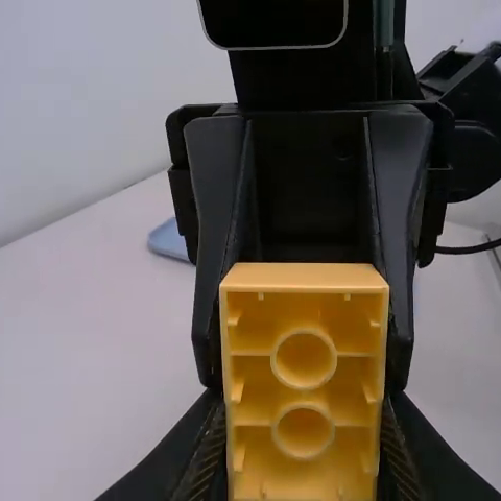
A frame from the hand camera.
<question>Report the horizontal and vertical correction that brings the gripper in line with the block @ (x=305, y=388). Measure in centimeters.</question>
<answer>0.1 cm right / 1.5 cm up.</answer>
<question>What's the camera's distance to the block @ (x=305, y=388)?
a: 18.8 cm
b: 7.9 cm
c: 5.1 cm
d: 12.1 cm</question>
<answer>b</answer>
